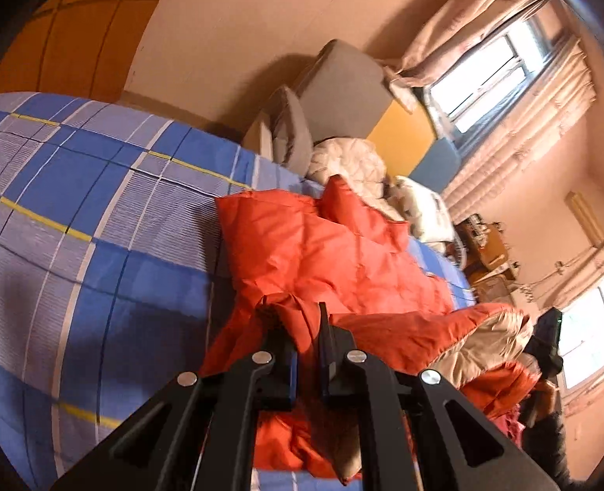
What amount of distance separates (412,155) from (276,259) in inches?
48.33

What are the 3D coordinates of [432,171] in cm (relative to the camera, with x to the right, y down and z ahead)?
(78.1, -45.3, 125.6)

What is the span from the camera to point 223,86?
1030 mm

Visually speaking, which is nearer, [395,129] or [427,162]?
[395,129]

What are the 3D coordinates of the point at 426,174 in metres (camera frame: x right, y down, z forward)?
(0.737, -0.425, 1.264)

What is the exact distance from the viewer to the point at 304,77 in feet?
2.754

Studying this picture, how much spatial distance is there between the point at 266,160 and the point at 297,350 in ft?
1.191

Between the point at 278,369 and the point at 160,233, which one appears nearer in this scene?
the point at 278,369

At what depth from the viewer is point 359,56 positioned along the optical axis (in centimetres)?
78.2

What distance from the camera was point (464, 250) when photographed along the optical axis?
123.5cm

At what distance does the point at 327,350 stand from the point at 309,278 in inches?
5.44

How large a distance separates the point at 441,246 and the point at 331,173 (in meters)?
0.907

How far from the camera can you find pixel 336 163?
80.4 cm

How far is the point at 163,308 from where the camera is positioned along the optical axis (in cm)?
17.4

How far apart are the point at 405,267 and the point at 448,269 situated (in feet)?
1.836

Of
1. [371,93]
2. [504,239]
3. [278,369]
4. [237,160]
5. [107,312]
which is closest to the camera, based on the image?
[278,369]

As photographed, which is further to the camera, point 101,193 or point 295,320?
point 101,193

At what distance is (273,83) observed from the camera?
1.055m

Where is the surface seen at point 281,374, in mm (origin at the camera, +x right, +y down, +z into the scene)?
(-7, 41, 70)

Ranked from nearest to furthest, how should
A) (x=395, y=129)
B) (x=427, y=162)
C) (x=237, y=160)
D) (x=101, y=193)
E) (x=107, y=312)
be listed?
(x=107, y=312), (x=101, y=193), (x=237, y=160), (x=395, y=129), (x=427, y=162)

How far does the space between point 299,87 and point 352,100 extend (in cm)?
23.1

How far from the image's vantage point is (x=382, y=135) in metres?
1.032

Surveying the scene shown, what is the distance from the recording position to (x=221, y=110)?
1.140 meters
